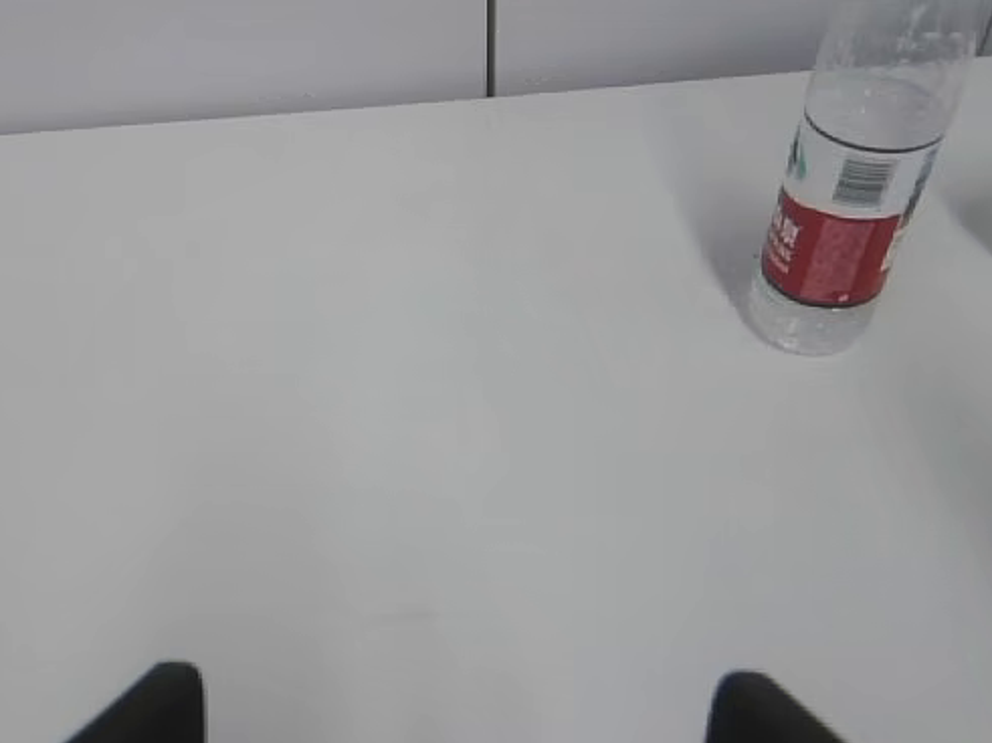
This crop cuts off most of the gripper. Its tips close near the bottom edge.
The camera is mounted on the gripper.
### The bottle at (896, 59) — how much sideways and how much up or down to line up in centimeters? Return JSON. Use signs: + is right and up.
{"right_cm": 17.5, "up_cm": 7.5}

